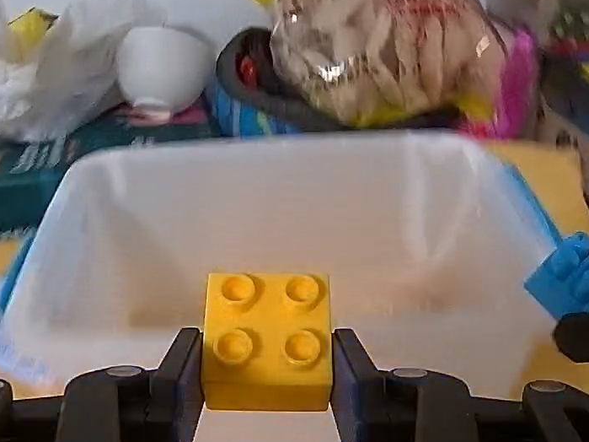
Question: Where along the depth axis is the studded square yellow brick, counting from the camera?
Answer: 13.6cm, roughly.

Question: How wide is the studded square yellow brick, so I know how far to open the claw?
Answer: I'd say 2.8cm.

